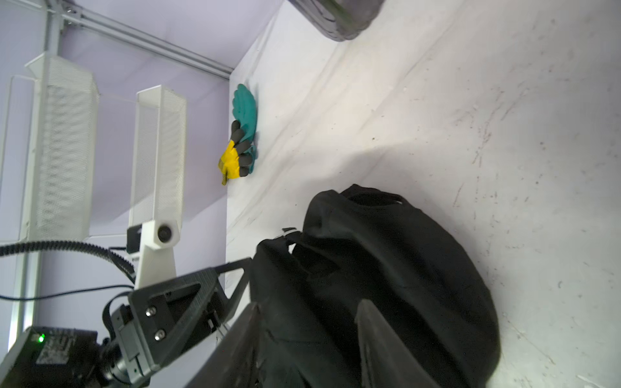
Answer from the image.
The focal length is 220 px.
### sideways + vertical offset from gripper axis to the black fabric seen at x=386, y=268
6.1 centimeters right and 3.9 centimeters down.

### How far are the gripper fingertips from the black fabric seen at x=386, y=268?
9.7 centimeters.

